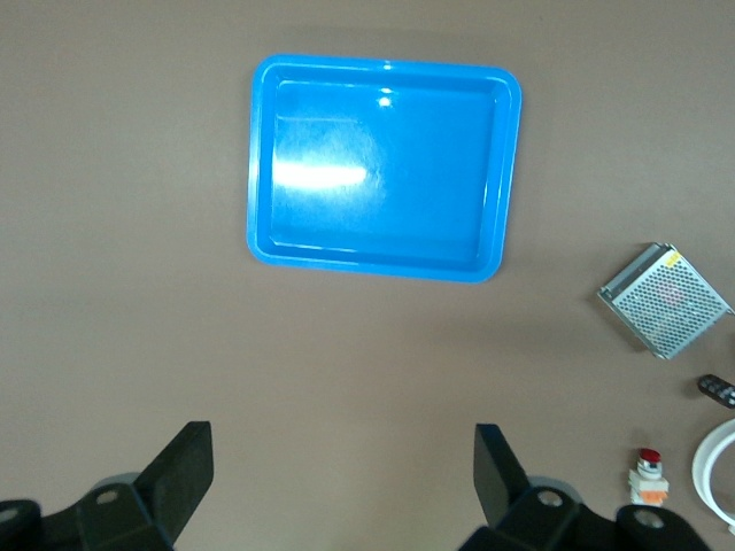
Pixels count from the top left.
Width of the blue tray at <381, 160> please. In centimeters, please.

32.8 cm.

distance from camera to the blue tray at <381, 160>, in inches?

23.0 in.

